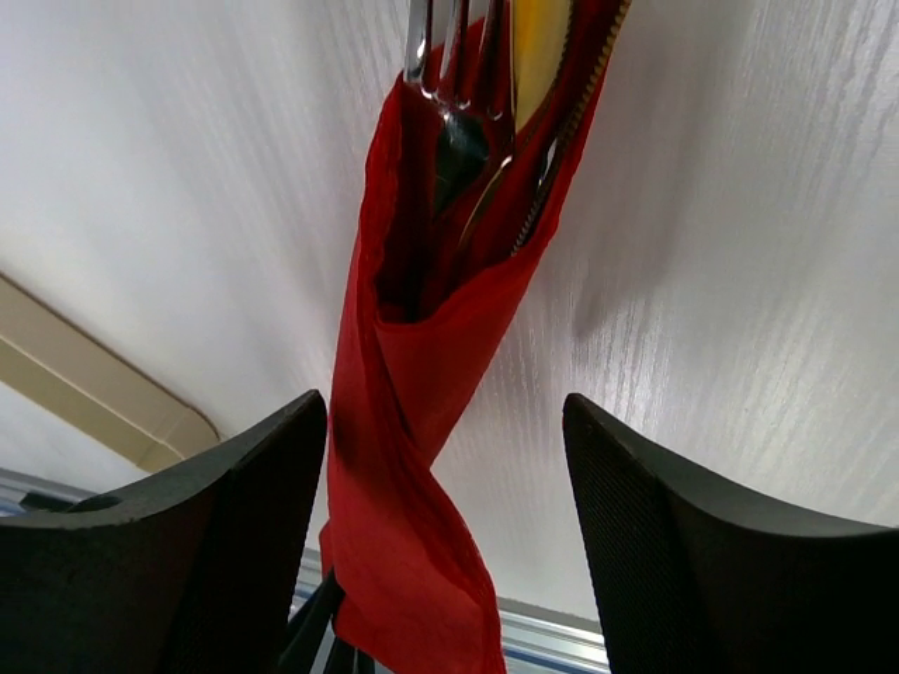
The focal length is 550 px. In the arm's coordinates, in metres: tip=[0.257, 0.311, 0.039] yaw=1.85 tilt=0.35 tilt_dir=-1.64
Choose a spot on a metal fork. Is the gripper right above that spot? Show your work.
Metal fork: at (472, 97)
Spot straight below the gripper: (441, 402)
Error right in the image ≈ 0.005 m
Error up in the image ≈ 0.081 m
Image right, in the arm's axes = (cos(yaw), sin(yaw)) = (cos(1.85), sin(1.85)) = (-0.276, 0.961)
Image up, in the arm's axes = (-sin(yaw), cos(yaw)) = (-0.961, -0.276)
Move = error right × image right + error up × image up = 0.005 × (-0.276, 0.961) + 0.081 × (-0.961, -0.276) = (-0.079, -0.018) m
Target = tip + move = (0.257, 0.311) + (-0.079, -0.018) = (0.178, 0.293) m
Length of the move = √((-0.079)² + (-0.018)²) = 0.081 m
Lined up (within 0.02 m)? 0.081 ≥ 0.02, so no
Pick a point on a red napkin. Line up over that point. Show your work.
Red napkin: at (419, 604)
Spot straight below the gripper: (441, 402)
Error right in the image ≈ 0.009 m (measured parallel to the ground, though from here the point appears left of the landing spot)
Error up in the image ≈ -0.032 m
Image right, in the arm's axes = (cos(yaw), sin(yaw)) = (cos(1.85), sin(1.85)) = (-0.276, 0.961)
Image up, in the arm's axes = (-sin(yaw), cos(yaw)) = (-0.961, -0.276)
Move = error right × image right + error up × image up = 0.009 × (-0.276, 0.961) + (-0.032) × (-0.961, -0.276) = (0.028, 0.017) m
Target = tip + move = (0.257, 0.311) + (0.028, 0.017) = (0.285, 0.328) m
Length of the move = √(0.028² + 0.017²) = 0.033 m
Already lined up (within 0.02 m)? 0.033 ≥ 0.02, so no
